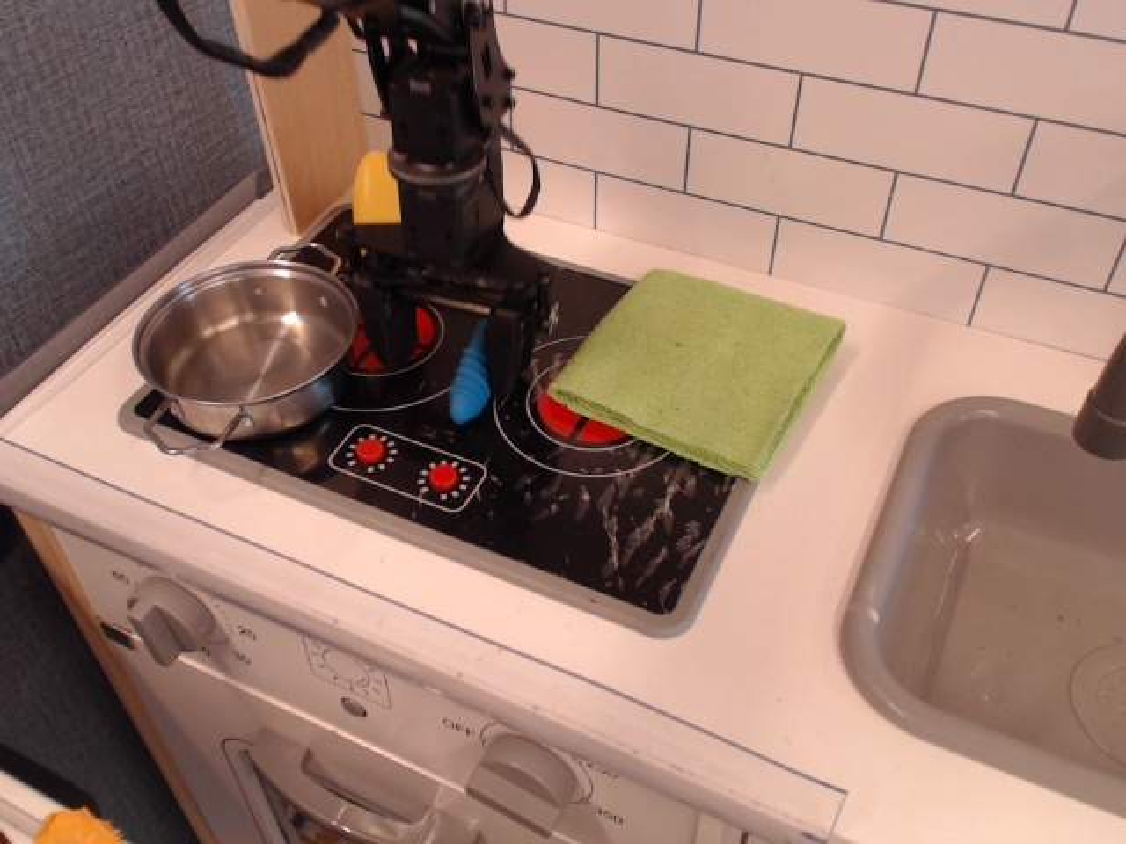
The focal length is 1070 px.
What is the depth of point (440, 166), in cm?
41.9
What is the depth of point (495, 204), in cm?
46.9
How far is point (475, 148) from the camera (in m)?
0.432
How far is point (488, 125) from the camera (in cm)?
41.7
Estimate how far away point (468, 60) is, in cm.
38.6
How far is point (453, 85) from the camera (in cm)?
39.8
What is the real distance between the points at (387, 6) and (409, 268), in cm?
15.3
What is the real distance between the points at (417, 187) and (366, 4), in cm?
9.7
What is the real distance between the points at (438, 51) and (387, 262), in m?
0.100
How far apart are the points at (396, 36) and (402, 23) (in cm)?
5.4
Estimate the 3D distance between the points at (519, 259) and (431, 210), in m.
0.044
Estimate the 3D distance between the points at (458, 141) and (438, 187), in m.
0.019
